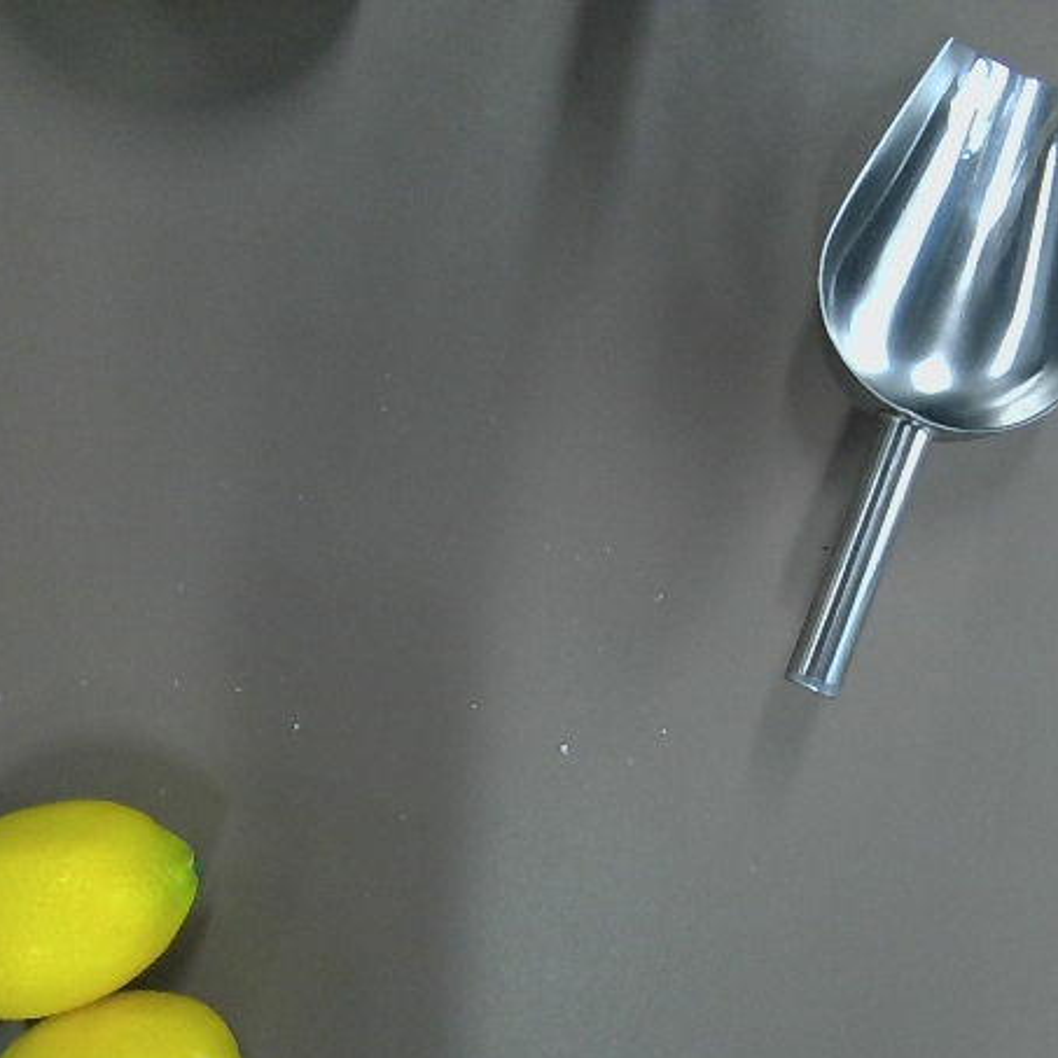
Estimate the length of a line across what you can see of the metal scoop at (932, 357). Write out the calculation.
Physical span ≈ 23.1 cm
Edge pixels: (791, 678), (1051, 88)
Span in the image = √((1051 − 791)² + (678 − 88)²) = 645 px
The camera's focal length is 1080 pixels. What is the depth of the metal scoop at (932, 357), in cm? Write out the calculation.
Depth = focal length × physical span / span in the image = 1080 × 23.1 / 645 = 38.7 cm
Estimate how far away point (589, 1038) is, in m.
0.402
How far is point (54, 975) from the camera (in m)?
0.339
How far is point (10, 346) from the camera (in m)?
0.384
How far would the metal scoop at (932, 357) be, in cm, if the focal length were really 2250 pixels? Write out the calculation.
Depth = focal length × physical span / span in the image = 2250 × 23.1 / 645 = 80.6 cm
